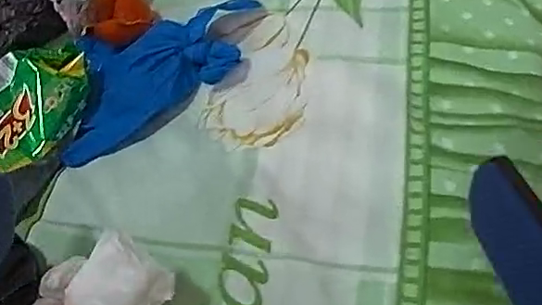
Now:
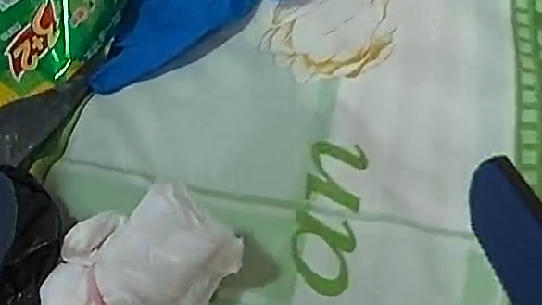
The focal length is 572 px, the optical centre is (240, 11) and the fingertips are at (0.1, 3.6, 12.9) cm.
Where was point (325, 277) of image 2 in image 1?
[244, 303]
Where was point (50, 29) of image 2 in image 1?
[27, 114]
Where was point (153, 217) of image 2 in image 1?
[103, 257]
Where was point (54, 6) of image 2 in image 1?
[29, 95]
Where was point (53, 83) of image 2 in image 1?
[31, 159]
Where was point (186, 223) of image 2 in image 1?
[129, 261]
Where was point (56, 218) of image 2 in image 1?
[35, 265]
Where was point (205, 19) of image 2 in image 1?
[152, 104]
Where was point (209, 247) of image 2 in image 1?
[147, 278]
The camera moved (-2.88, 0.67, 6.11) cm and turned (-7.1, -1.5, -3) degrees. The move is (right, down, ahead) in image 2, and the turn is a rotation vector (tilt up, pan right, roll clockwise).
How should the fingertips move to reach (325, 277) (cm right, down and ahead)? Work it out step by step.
Same point in image 1: (244, 303)
Lens distortion: too large to triangulate
Estimated depth: about 18.9 cm
Right of the camera: about 3.1 cm
Down from the camera: about 9.6 cm
From the fingertips = (right, down, depth) - fingertips = (3.1, 9.6, 18.9) - (0.1, 3.6, 12.9) = (3.0, 6.0, 6.0) cm
Between the fingers? no
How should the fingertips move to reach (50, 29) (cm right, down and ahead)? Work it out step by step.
Same point in image 1: (27, 114)
Lens distortion: too large to triangulate
Estimated depth: about 30.3 cm
Right of the camera: about -10.5 cm
Down from the camera: about 1.0 cm
From the fingertips = (right, down, depth) - fingertips = (-10.5, 1.0, 30.3) - (0.1, 3.6, 12.9) = (-10.6, -2.6, 17.4) cm
Between the fingers? no
